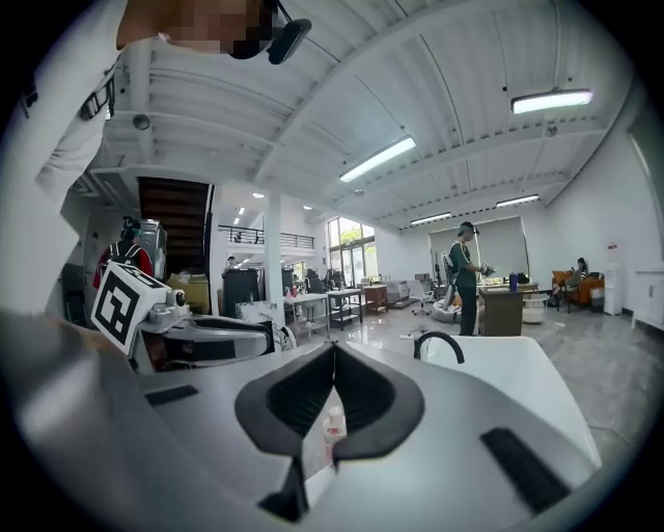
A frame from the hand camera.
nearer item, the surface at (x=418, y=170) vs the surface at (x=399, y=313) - The surface at (x=418, y=170).
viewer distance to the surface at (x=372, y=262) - 5.52 m.
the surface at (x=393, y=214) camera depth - 4.62 m.
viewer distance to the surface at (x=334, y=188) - 3.14 m.
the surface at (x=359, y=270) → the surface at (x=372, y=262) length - 0.57 m.
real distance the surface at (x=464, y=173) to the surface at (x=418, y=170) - 1.24 m.
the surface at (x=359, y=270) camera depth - 5.62 m.
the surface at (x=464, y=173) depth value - 2.35 m.
